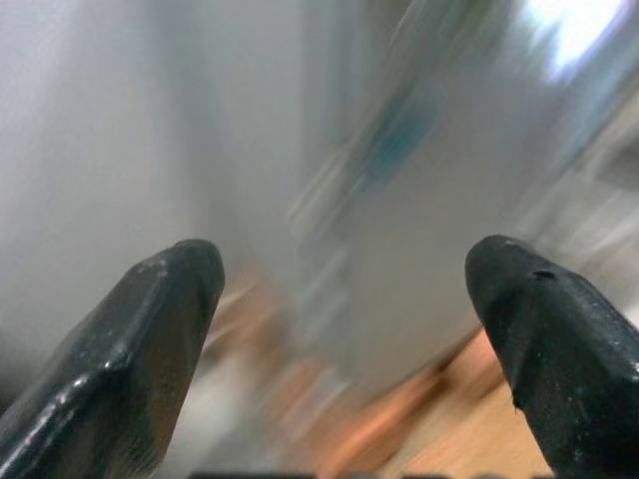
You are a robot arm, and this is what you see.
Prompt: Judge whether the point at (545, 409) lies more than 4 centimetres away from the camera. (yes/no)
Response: yes

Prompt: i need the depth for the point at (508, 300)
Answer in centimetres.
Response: Around 8.3 centimetres.

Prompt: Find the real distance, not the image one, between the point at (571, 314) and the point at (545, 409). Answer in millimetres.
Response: Straight line: 19 millimetres.

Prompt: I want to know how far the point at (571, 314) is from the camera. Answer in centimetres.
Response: Approximately 6.6 centimetres.

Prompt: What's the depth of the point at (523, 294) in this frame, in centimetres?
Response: Its depth is about 7.8 centimetres.

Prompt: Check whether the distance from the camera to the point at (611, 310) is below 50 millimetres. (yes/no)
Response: no

